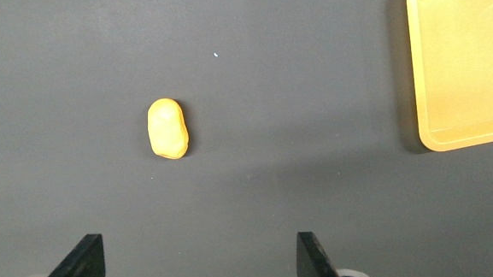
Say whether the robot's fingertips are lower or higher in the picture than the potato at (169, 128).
Lower.
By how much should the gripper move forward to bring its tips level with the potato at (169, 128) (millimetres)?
Approximately 322 millimetres.
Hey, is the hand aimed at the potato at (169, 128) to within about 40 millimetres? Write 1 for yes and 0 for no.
0
